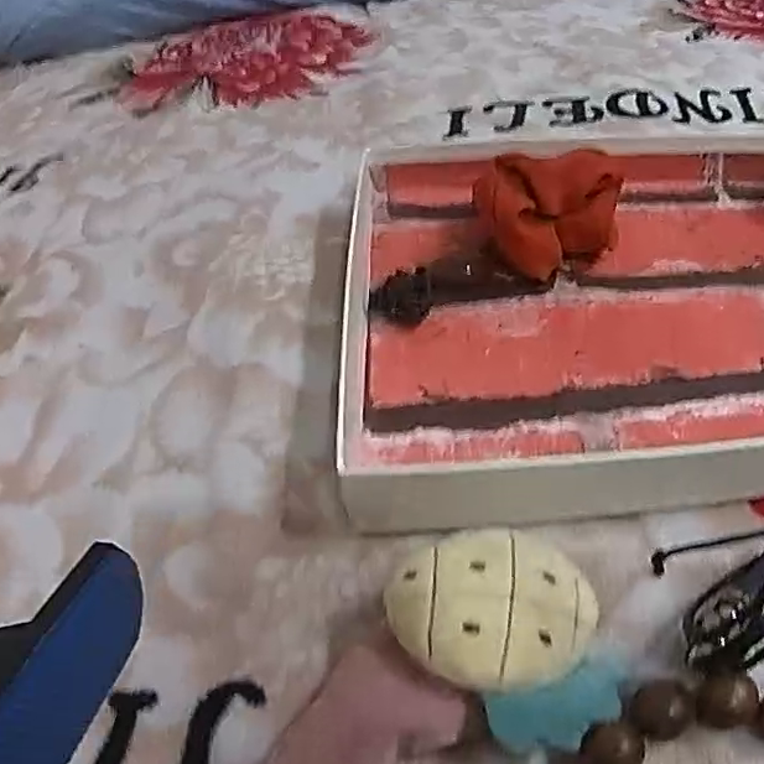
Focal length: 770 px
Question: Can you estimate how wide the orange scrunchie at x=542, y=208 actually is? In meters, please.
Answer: 0.065 meters

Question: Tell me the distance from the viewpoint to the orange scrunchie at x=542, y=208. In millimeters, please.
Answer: 347 millimeters

